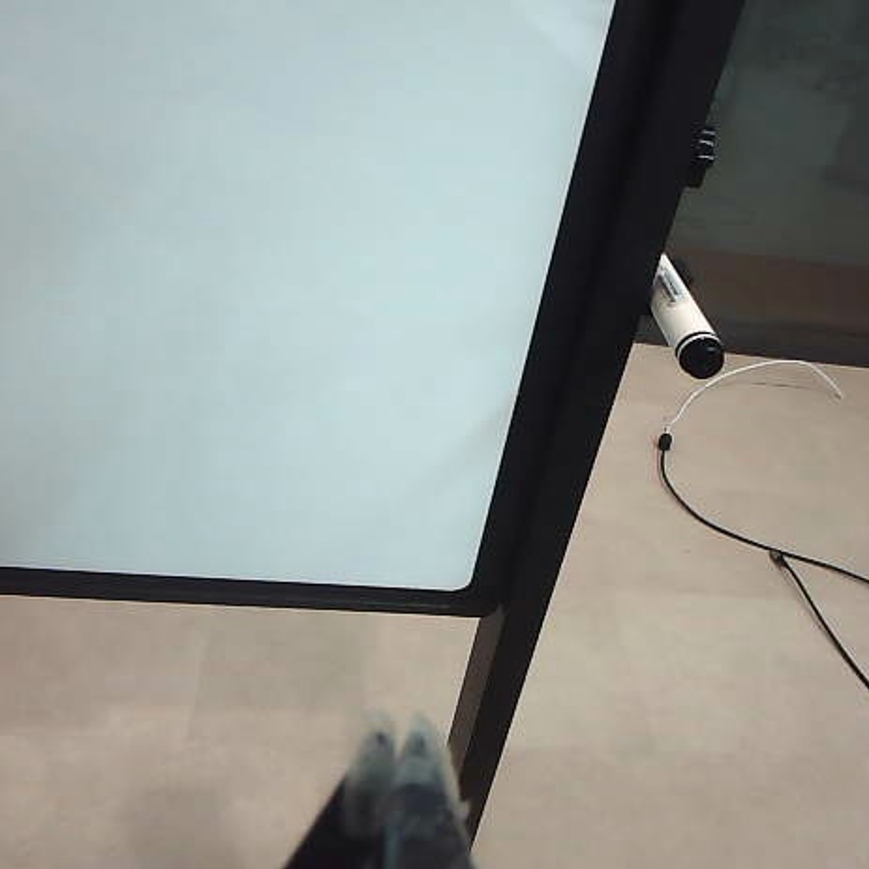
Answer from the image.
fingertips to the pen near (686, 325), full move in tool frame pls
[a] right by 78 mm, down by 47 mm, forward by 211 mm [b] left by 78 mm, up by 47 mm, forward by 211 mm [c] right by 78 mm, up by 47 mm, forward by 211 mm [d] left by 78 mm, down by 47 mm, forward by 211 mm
a
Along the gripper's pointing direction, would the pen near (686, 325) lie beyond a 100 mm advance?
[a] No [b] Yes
b
